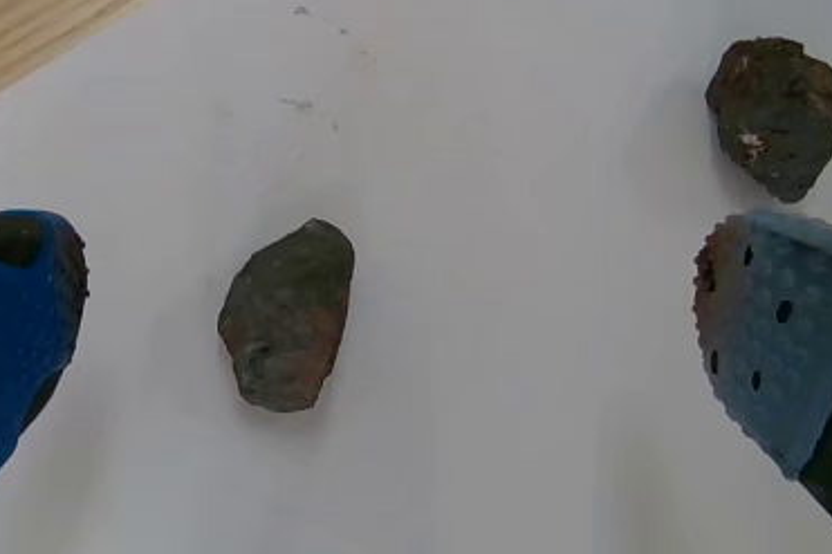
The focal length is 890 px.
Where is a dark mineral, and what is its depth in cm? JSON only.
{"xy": [288, 301], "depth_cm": 12.9}
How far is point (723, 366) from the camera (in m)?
0.106
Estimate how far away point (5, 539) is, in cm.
13.2
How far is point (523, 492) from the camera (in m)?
0.144
